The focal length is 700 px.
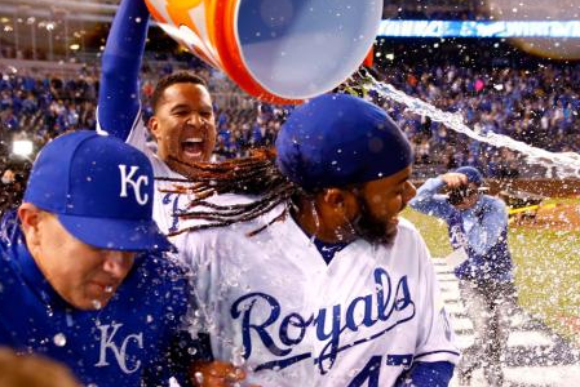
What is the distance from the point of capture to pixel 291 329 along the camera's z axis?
6.23 ft

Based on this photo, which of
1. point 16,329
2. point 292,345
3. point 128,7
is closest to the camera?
point 16,329

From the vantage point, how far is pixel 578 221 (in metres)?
15.3

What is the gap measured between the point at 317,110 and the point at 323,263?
1.44ft

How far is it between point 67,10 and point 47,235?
121ft

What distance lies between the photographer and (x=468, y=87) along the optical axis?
34144mm

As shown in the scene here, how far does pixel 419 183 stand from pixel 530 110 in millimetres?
11548

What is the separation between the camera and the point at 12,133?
2186 cm

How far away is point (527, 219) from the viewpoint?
14.9 m

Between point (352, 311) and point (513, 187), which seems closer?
point (352, 311)

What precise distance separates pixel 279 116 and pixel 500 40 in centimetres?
1720

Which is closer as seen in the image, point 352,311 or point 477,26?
point 352,311

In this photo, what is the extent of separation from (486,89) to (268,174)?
32.3 m

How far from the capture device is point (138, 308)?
176cm

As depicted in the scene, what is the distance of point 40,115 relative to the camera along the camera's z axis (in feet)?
83.1

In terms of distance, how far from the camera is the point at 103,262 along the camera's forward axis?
1589 millimetres

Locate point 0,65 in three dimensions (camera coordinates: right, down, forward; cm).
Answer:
(-1263, -561, 3117)

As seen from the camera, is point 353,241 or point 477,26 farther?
point 477,26

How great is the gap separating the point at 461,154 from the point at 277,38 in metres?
21.8

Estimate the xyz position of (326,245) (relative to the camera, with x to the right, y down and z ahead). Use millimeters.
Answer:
(104, 151, 2001)

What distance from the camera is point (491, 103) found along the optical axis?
30.6m

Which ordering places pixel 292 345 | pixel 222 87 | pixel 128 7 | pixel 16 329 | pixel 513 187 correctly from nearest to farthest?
pixel 16 329 < pixel 292 345 < pixel 128 7 < pixel 513 187 < pixel 222 87

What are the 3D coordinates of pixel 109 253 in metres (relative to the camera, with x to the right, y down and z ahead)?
(-0.41, 0.14, 1.59)
